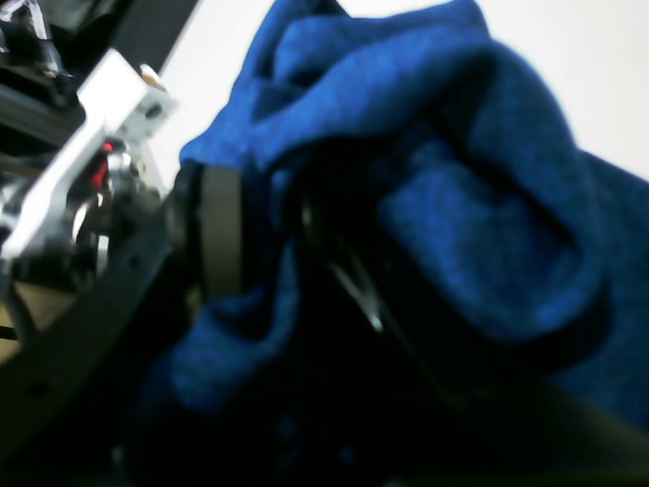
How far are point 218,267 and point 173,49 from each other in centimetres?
41.0

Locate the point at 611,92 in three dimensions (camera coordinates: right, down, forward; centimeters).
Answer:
(9.3, -4.9, 16.2)

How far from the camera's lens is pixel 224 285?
0.286 ft

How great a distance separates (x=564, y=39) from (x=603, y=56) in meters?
0.017

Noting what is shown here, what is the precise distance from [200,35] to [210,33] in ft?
0.060

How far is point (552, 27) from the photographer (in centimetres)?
18.2

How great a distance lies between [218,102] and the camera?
0.344 m

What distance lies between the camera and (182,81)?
39.7 cm

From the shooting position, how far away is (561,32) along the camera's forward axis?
180 mm

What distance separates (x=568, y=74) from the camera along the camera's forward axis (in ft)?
0.569

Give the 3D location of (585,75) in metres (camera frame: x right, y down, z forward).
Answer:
(0.089, -0.058, 0.170)

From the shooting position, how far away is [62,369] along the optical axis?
5.9 cm

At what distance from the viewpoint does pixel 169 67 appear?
42.7cm

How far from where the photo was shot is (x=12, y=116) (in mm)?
965

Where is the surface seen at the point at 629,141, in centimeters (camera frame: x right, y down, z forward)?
(9.4, -3.2, 15.6)
